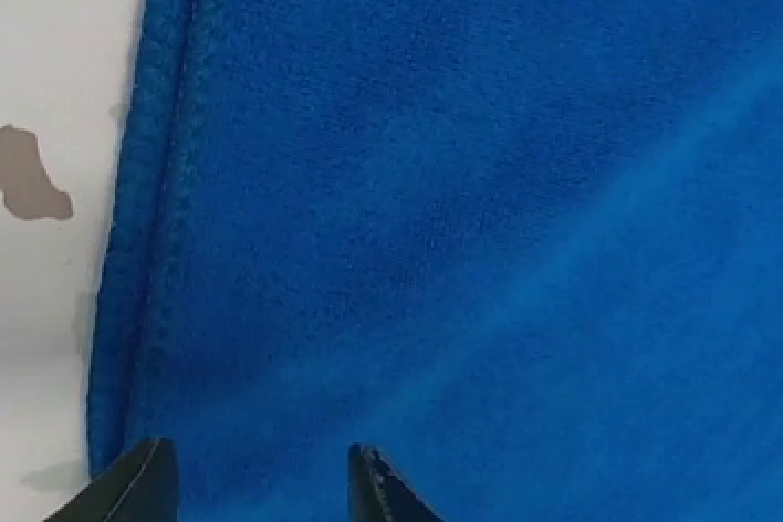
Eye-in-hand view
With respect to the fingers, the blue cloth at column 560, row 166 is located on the right.
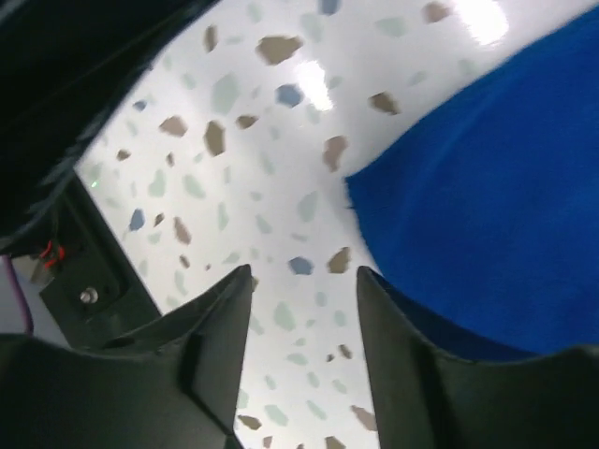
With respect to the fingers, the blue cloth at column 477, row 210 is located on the right.
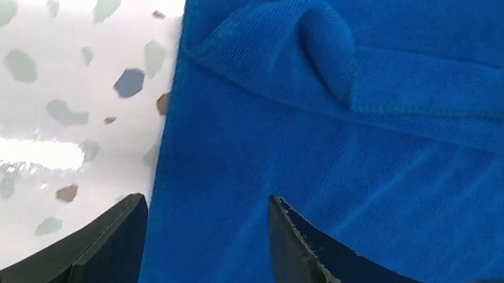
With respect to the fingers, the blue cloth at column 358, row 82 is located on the right.
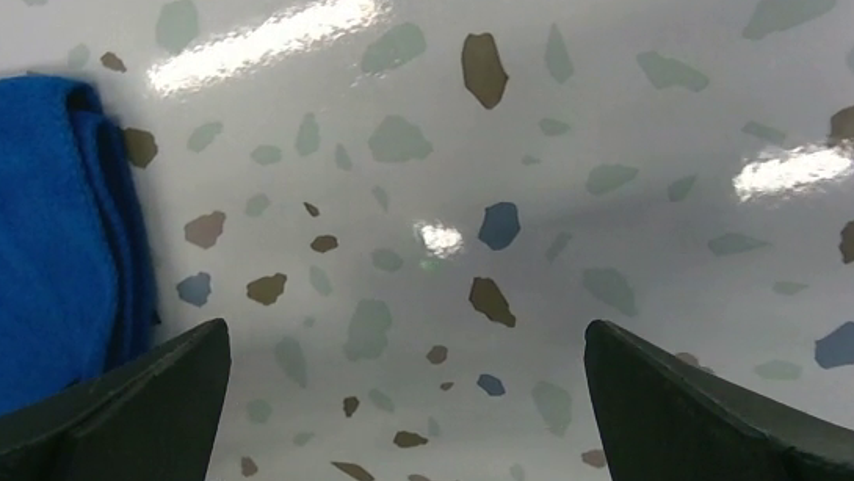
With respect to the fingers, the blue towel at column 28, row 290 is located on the left.
